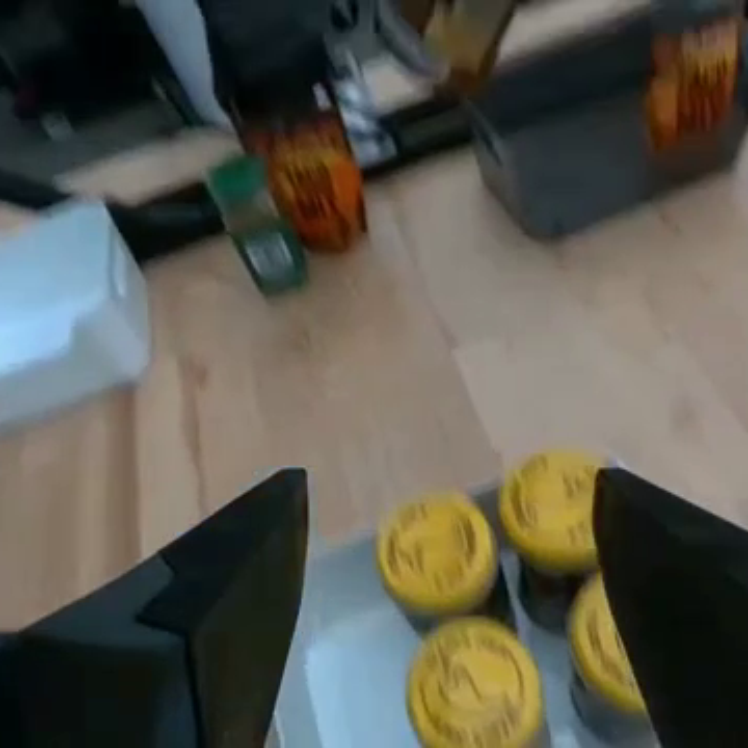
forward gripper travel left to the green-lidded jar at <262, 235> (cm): 40.2
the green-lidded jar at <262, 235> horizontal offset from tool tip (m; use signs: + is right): -0.103
